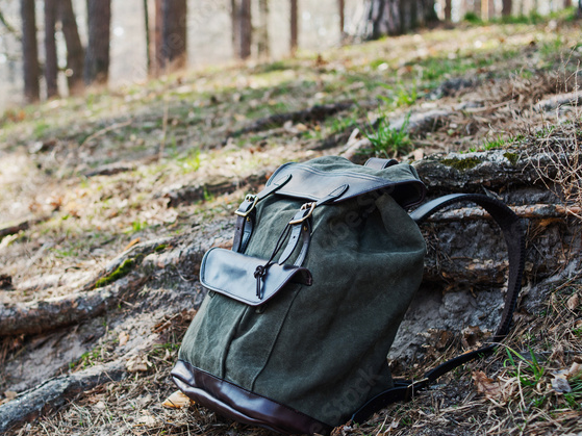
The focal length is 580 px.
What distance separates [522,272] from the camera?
2.17 metres

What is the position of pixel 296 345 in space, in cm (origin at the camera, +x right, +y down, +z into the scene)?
(1, 42, 186)

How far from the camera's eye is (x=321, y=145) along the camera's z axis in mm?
3980

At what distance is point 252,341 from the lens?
1865 millimetres

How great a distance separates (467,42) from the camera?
6230 mm

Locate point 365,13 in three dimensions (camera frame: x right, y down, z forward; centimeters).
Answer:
(96, -270, 788)

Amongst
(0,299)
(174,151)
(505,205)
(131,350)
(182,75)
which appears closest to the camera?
(505,205)

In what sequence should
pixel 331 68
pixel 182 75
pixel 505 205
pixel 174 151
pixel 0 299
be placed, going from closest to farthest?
pixel 505 205
pixel 0 299
pixel 174 151
pixel 331 68
pixel 182 75

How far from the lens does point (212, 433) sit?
2059 millimetres

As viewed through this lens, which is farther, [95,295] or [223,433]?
[95,295]

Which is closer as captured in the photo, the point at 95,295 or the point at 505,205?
the point at 505,205

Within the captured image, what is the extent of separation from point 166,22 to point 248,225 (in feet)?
26.9

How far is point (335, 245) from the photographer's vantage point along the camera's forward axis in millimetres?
1940

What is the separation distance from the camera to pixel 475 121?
3293mm

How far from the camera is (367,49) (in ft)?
22.8

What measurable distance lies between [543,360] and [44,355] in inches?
90.5

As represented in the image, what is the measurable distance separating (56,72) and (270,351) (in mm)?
13445

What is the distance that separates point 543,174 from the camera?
241 centimetres

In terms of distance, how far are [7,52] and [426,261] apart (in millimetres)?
14220

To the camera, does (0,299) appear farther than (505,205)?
Yes

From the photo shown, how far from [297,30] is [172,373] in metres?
15.1

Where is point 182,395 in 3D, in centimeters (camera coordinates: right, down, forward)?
(-44, 73, 229)

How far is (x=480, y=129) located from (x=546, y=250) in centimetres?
98
